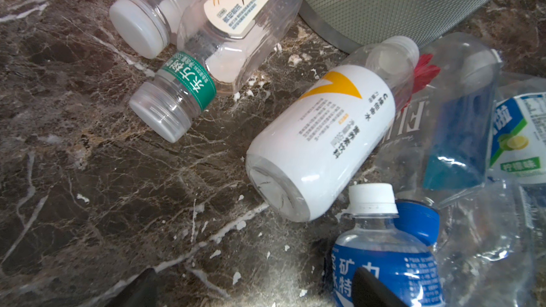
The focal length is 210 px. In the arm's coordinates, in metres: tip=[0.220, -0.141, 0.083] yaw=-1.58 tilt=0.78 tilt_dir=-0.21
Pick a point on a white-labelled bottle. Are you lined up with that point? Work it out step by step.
White-labelled bottle: pixel (306, 156)
Spot straight below the gripper: (232, 258)
Error right in the image ~ 0.033 m
Error up in the image ~ 0.057 m
Image right, in the arm's axes = (cos(yaw), sin(yaw)) = (cos(-1.58), sin(-1.58)) = (-0.009, -1.000)
Image up, in the arm's axes = (-sin(yaw), cos(yaw)) = (1.000, -0.009)
Move = error right * image right + error up * image up = 0.033 * (-0.009, -1.000) + 0.057 * (1.000, -0.009) = (0.057, -0.034) m
New position = tip + move = (0.220, -0.141) + (0.057, -0.034) = (0.277, -0.175) m
Length of the move = sqrt(0.057**2 + (-0.034)**2) = 0.066 m
Lined up (within 0.02 m)? 0.066 >= 0.02, so no
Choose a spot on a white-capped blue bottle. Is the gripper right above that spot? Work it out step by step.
White-capped blue bottle: pixel (377, 247)
Spot straight below the gripper: (232, 258)
Error right in the image ~ 0.086 m
Error up in the image ~ 0.009 m
Image right, in the arm's axes = (cos(yaw), sin(yaw)) = (cos(-1.58), sin(-1.58)) = (-0.009, -1.000)
Image up, in the arm's axes = (-sin(yaw), cos(yaw)) = (1.000, -0.009)
Move = error right * image right + error up * image up = 0.086 * (-0.009, -1.000) + 0.009 * (1.000, -0.009) = (0.008, -0.086) m
New position = tip + move = (0.220, -0.141) + (0.008, -0.086) = (0.228, -0.227) m
Length of the move = sqrt(0.008**2 + (-0.086)**2) = 0.086 m
Lined up (within 0.02 m)? 0.086 >= 0.02, so no
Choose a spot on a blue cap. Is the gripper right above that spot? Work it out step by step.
Blue cap: pixel (416, 221)
Spot straight below the gripper: (232, 258)
Error right in the image ~ 0.130 m
Error up in the image ~ 0.023 m
Image right, in the arm's axes = (cos(yaw), sin(yaw)) = (cos(-1.58), sin(-1.58)) = (-0.009, -1.000)
Image up, in the arm's axes = (-sin(yaw), cos(yaw)) = (1.000, -0.009)
Move = error right * image right + error up * image up = 0.130 * (-0.009, -1.000) + 0.023 * (1.000, -0.009) = (0.022, -0.130) m
New position = tip + move = (0.220, -0.141) + (0.022, -0.130) = (0.242, -0.271) m
Length of the move = sqrt(0.022**2 + (-0.130)**2) = 0.132 m
Lined up (within 0.02 m)? 0.132 >= 0.02, so no
